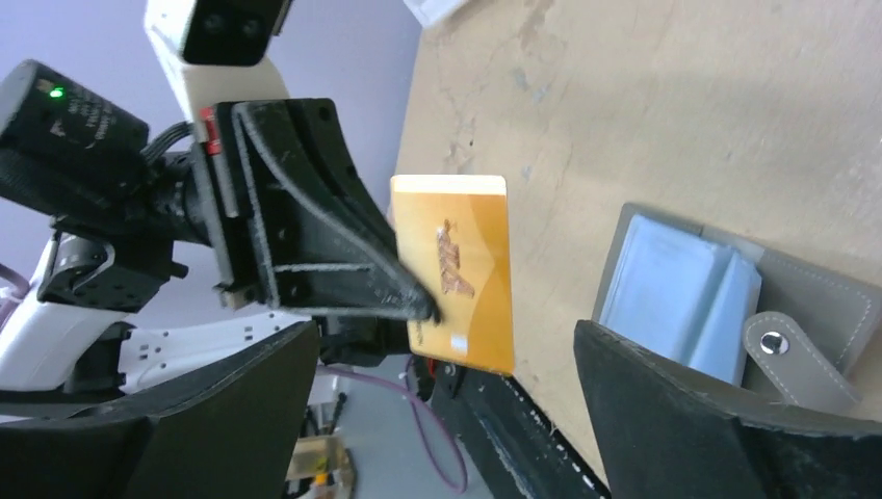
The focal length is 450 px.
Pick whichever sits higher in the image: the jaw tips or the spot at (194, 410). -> The jaw tips are higher in the image.
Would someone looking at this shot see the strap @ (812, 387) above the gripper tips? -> No.
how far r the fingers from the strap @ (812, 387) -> 18.8 cm from the fingertips.
